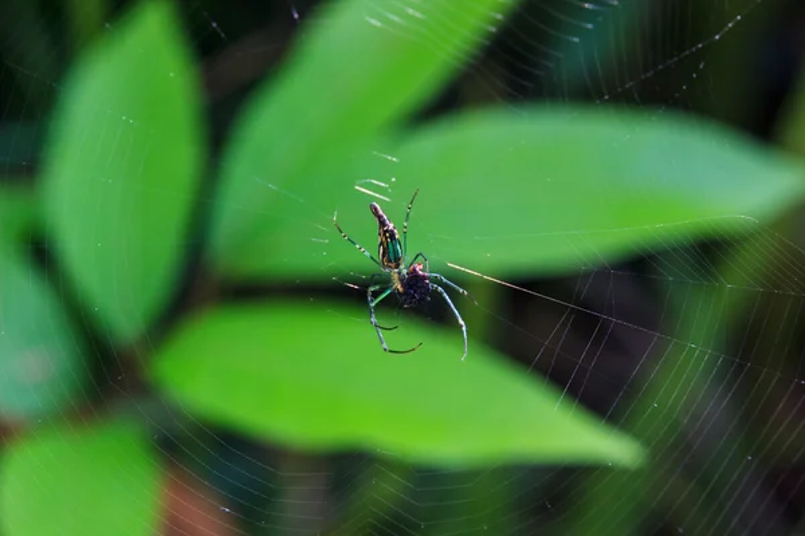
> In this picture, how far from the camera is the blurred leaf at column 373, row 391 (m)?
0.244 metres
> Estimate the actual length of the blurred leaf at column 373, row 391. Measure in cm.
9.0 centimetres
